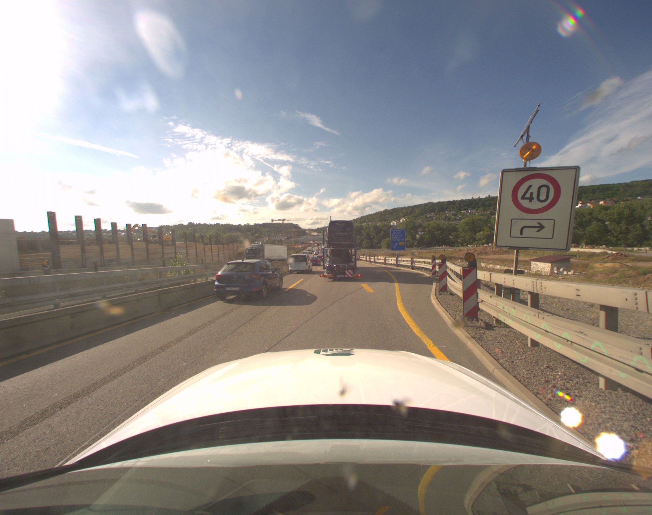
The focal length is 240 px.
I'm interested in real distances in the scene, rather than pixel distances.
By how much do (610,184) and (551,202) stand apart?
804 mm

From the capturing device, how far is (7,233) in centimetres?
1856

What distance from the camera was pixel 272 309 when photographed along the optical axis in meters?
6.90

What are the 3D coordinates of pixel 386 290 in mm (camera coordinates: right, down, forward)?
(2441, 1490, 10716)

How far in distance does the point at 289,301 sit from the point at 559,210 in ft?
23.5

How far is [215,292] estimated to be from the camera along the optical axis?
26.4 ft

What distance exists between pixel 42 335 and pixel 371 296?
26.4ft

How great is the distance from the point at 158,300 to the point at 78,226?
83.1 ft

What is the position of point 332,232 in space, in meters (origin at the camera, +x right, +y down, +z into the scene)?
(0.14, -1.47, 15.38)

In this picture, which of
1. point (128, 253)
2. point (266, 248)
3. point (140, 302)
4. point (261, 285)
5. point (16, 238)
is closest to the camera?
point (140, 302)

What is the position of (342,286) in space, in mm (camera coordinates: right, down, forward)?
(577, 1480, 11877)

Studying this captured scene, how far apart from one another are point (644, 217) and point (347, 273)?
1151cm

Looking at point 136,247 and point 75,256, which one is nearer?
point 75,256

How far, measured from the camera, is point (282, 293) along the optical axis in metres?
9.96

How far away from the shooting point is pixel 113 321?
553 cm

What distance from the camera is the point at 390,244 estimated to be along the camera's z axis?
3371 cm

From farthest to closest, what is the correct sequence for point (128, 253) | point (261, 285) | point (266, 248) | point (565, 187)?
point (266, 248), point (128, 253), point (261, 285), point (565, 187)

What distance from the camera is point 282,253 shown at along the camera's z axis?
56.6 meters

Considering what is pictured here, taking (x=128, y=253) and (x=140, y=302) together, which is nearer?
(x=140, y=302)

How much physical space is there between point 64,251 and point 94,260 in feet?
10.2

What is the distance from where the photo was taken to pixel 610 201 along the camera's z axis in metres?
4.32

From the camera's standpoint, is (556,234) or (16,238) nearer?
(556,234)

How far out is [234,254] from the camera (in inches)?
2474
